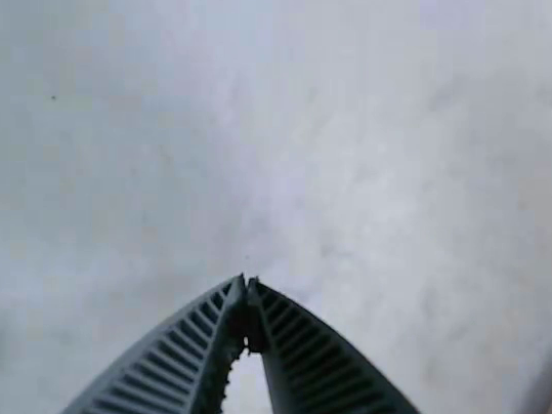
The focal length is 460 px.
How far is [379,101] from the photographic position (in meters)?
0.128

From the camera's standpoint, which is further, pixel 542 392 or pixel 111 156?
pixel 542 392

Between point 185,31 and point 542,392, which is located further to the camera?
point 542,392

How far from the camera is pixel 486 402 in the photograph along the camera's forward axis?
14.4 centimetres

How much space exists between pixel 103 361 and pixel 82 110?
7.1 cm

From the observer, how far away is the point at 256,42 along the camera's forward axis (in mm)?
124

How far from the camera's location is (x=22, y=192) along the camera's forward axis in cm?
12.4

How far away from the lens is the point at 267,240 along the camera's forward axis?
0.131 meters

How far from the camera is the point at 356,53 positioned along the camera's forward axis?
0.126m

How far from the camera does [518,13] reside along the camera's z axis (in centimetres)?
12.8

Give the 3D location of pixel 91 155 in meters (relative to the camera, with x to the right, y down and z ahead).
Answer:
(-0.050, -0.014, 0.124)

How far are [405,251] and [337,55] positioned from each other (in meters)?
0.058

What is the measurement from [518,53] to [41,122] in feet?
0.426

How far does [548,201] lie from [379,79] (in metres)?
0.060

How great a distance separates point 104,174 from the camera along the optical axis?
0.411 feet

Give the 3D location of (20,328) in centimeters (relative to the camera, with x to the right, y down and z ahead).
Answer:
(-7.2, 3.4, 13.0)

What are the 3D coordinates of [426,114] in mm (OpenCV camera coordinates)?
(41, -25, 129)

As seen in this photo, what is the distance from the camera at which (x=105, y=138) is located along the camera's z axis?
12.4cm

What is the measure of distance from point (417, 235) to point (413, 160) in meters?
0.021

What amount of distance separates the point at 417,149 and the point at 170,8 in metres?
0.076
